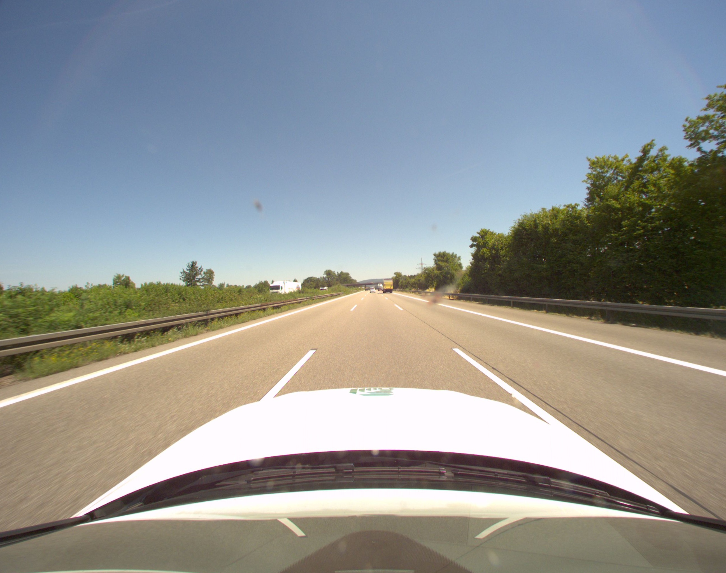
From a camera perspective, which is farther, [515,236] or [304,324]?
[515,236]

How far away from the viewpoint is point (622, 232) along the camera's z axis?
13556mm

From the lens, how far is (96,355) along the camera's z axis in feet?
19.6

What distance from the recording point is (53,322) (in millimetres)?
6313

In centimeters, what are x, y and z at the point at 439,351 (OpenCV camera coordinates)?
(165, 154, 633)

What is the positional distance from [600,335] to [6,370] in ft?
45.1

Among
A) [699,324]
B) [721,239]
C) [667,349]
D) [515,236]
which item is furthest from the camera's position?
[515,236]

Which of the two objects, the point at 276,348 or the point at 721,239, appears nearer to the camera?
the point at 276,348

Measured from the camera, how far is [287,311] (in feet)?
60.8

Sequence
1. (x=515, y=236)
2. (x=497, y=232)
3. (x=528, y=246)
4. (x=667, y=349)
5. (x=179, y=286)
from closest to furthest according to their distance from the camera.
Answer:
1. (x=667, y=349)
2. (x=528, y=246)
3. (x=515, y=236)
4. (x=497, y=232)
5. (x=179, y=286)

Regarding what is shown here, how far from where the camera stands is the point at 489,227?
29.4m

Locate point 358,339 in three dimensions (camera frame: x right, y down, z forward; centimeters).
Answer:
(-28, 160, 810)

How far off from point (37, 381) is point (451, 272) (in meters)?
45.1

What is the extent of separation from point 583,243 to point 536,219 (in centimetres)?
464

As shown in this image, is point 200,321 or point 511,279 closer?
point 200,321

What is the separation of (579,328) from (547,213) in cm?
1533

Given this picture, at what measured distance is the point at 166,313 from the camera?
8838 millimetres

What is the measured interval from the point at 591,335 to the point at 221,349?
10351 millimetres

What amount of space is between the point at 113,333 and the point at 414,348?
7.58 meters

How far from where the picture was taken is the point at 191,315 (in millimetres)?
9780

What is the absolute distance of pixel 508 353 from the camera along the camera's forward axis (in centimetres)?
603

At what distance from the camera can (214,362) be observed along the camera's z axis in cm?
583

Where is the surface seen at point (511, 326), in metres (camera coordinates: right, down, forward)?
(5.39, 1.52, 10.18)
